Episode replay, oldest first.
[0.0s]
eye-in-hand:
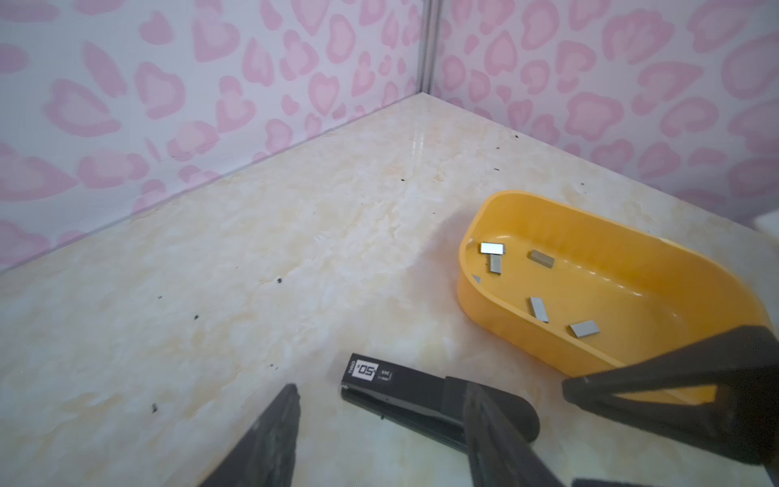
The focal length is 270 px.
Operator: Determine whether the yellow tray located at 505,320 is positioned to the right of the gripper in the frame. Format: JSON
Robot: {"result": true}
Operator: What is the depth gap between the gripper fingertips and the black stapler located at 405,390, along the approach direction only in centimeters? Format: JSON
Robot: {"result_cm": 7.7}
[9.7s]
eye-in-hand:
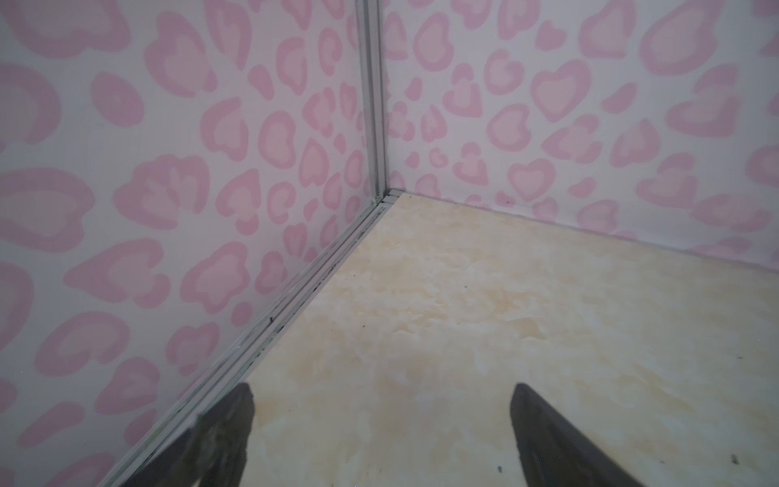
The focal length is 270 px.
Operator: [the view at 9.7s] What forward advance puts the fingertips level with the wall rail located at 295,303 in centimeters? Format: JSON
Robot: {"result_cm": 26.8}
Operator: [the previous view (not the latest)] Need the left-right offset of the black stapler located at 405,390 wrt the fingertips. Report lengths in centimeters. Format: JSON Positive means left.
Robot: {"left_cm": -2.1}
